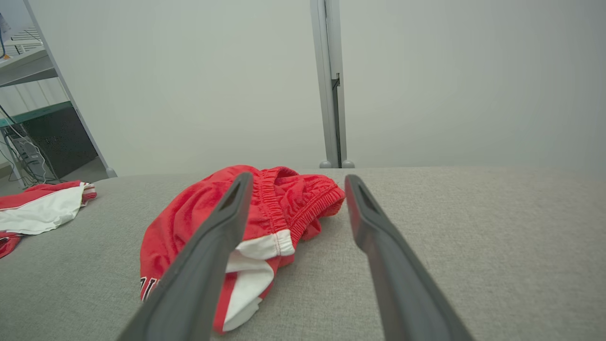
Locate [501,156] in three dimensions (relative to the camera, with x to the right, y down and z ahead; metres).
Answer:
(0.536, -0.031, 0.599)

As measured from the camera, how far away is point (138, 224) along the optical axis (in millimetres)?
337

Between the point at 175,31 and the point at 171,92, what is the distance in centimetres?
18.2

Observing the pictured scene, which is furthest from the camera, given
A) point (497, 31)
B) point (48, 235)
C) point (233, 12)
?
point (233, 12)

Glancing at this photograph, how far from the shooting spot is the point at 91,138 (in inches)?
36.63

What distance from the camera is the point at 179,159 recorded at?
0.87 meters

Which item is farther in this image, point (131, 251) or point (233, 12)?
point (233, 12)

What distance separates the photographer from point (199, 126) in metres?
0.78

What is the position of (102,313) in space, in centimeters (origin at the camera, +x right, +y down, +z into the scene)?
(-19.4, 14.2, 21.5)

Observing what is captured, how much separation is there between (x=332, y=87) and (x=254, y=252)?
1.823 ft

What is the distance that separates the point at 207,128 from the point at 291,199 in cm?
65.5

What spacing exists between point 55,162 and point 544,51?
2.46 meters

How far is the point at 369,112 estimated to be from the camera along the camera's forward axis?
0.63 meters

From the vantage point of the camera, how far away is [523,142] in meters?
0.57

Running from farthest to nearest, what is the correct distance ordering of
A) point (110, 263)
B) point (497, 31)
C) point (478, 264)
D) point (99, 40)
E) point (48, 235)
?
point (99, 40) → point (497, 31) → point (48, 235) → point (110, 263) → point (478, 264)

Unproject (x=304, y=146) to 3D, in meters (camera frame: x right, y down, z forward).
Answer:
(0.009, -0.068, 0.725)

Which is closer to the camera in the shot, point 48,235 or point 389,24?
point 48,235

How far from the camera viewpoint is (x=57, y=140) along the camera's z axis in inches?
60.09

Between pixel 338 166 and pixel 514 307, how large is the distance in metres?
0.58

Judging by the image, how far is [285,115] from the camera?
693 mm

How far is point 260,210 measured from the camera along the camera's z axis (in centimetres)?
20.1

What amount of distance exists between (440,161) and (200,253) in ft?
2.35

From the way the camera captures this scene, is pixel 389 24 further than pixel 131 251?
Yes
